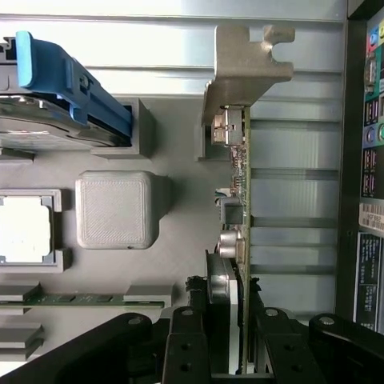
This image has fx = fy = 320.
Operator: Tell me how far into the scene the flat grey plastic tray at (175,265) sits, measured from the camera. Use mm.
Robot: 257mm.
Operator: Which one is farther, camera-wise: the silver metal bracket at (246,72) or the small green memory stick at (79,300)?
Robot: The small green memory stick.
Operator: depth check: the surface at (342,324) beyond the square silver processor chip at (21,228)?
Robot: No.
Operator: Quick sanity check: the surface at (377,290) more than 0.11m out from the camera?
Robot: Yes.
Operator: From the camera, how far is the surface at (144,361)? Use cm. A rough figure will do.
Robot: 10cm.
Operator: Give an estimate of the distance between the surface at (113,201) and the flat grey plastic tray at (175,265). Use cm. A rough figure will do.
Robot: 15cm.
